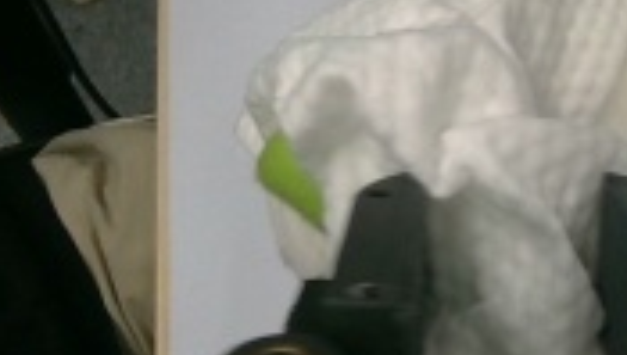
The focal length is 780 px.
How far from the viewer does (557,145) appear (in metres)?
0.095

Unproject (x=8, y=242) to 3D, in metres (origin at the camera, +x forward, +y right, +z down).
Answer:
(0.374, -0.134, 0.029)

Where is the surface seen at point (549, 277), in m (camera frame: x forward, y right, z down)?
(0.088, 0.027, 0.012)

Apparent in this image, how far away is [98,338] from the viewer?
35.8 centimetres

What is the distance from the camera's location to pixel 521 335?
0.285ft

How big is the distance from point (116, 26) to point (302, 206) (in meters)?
1.183

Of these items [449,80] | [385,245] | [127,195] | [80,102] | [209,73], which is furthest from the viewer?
[80,102]

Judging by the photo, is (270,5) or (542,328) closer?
(542,328)

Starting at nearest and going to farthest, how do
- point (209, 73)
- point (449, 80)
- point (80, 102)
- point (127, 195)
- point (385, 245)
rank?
point (385, 245)
point (449, 80)
point (209, 73)
point (127, 195)
point (80, 102)

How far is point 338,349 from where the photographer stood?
0.232 ft

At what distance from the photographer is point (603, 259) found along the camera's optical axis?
0.296 feet

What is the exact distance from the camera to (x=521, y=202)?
92 millimetres

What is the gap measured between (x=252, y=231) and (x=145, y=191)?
0.137 meters

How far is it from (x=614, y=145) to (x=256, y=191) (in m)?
0.172

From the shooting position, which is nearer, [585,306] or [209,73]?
[585,306]

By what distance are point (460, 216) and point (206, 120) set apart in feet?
0.636

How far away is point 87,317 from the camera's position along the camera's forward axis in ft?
1.186

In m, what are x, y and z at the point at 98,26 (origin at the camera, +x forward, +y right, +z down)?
(1.254, -0.321, -0.230)

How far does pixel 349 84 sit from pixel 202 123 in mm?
175

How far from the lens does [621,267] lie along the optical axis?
8.4 cm

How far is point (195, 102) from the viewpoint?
284 mm

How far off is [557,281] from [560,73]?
0.036 metres

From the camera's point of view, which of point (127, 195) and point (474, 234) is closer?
point (474, 234)
